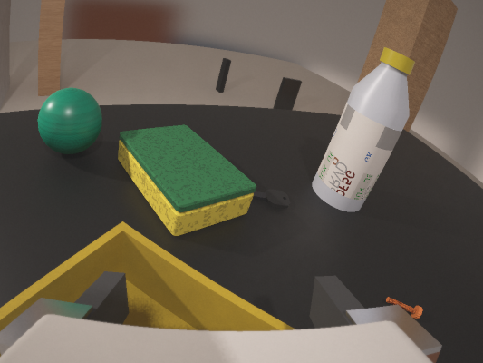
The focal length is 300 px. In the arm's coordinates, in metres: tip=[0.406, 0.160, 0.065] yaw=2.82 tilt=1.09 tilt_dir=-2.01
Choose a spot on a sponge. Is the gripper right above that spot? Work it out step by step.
Sponge: pixel (184, 178)
Spot straight below the gripper: (199, 342)
Error right in the image: about -0.021 m
Error up in the image: about 0.102 m
Image right, in the arm's axes = (cos(yaw), sin(yaw)) = (cos(2.82), sin(2.82)) = (-0.949, 0.316)
Image up, in the arm's axes = (-sin(yaw), cos(yaw)) = (-0.316, -0.949)
Move = error right * image right + error up * image up = -0.021 * (-0.949, 0.316) + 0.102 * (-0.316, -0.949) = (-0.012, -0.103) m
Goal = tip + move = (0.406, 0.160) + (-0.012, -0.103) = (0.394, 0.057) m
Length of the move = sqrt((-0.012)^2 + (-0.103)^2) = 0.104 m
Lined up (within 0.02 m)? 0.104 >= 0.02, so no
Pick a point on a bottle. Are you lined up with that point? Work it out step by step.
Bottle: pixel (365, 134)
Spot straight below the gripper: (199, 342)
Error right in the image: about 0.116 m
Error up in the image: about 0.148 m
Image right, in the arm's axes = (cos(yaw), sin(yaw)) = (cos(2.82), sin(2.82)) = (-0.949, 0.316)
Image up, in the arm's axes = (-sin(yaw), cos(yaw)) = (-0.316, -0.949)
Move = error right * image right + error up * image up = 0.116 * (-0.949, 0.316) + 0.148 * (-0.316, -0.949) = (-0.157, -0.104) m
Goal = tip + move = (0.406, 0.160) + (-0.157, -0.104) = (0.249, 0.056) m
Length of the move = sqrt((-0.157)^2 + (-0.104)^2) = 0.188 m
Lined up (within 0.02 m)? 0.188 >= 0.02, so no
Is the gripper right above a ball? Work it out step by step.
Ball: pixel (70, 121)
Spot straight below the gripper: (199, 342)
Error right in the image: about -0.116 m
Error up in the image: about 0.130 m
Image right, in the arm's axes = (cos(yaw), sin(yaw)) = (cos(2.82), sin(2.82)) = (-0.949, 0.316)
Image up, in the arm's axes = (-sin(yaw), cos(yaw)) = (-0.316, -0.949)
Move = error right * image right + error up * image up = -0.116 * (-0.949, 0.316) + 0.130 * (-0.316, -0.949) = (0.069, -0.160) m
Goal = tip + move = (0.406, 0.160) + (0.069, -0.160) = (0.475, 0.000) m
Length of the move = sqrt(0.069^2 + (-0.160)^2) = 0.174 m
Lined up (within 0.02 m)? 0.174 >= 0.02, so no
